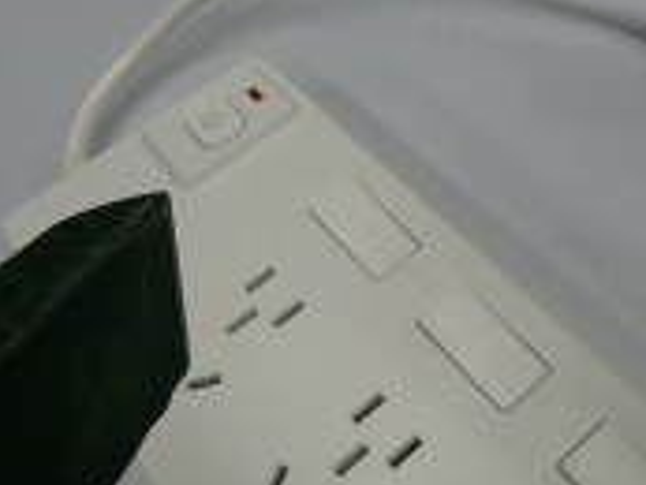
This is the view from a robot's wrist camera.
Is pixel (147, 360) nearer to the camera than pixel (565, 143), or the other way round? pixel (147, 360)
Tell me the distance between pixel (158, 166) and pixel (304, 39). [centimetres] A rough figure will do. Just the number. 8
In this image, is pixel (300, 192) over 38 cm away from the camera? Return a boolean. false
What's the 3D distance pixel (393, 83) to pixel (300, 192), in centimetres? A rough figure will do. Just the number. 7
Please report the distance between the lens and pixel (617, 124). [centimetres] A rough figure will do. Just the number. 22
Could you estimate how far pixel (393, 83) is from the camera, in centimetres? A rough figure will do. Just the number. 26
